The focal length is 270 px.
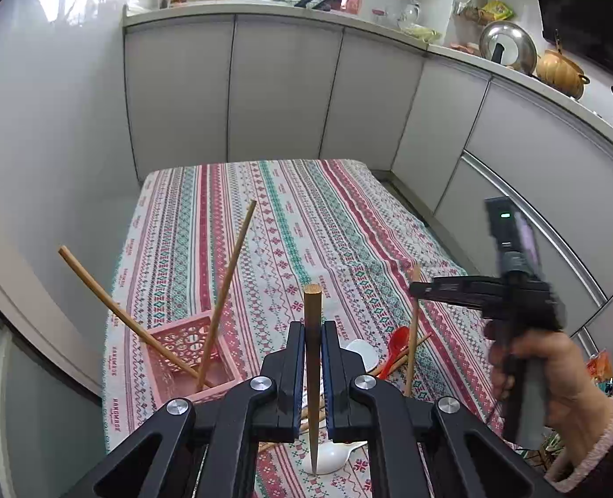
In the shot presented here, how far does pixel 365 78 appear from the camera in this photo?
943 mm

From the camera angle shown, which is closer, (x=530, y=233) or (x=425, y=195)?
(x=530, y=233)

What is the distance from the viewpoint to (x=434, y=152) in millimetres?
1004

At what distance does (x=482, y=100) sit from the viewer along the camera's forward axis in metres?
0.702

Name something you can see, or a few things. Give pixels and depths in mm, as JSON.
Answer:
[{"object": "counter", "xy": [457, 54], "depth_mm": 716}]

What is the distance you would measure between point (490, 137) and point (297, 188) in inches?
27.71

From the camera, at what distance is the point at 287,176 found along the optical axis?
641mm

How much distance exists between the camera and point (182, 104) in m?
0.831

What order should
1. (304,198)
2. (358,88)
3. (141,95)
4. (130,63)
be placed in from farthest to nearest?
1. (358,88)
2. (141,95)
3. (130,63)
4. (304,198)

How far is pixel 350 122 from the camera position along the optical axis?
108.5cm

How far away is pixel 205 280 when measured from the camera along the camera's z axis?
0.387 metres

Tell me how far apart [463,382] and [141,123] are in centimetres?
120.8

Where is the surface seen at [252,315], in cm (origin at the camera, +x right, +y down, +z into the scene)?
(-7.3, 9.0, 35.4)

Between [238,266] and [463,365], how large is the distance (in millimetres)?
384

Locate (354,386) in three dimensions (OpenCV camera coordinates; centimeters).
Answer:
(1.4, 4.1, 7.3)

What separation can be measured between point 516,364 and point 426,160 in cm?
108.4

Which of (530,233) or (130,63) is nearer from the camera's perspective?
(530,233)

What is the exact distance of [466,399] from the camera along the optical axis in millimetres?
293
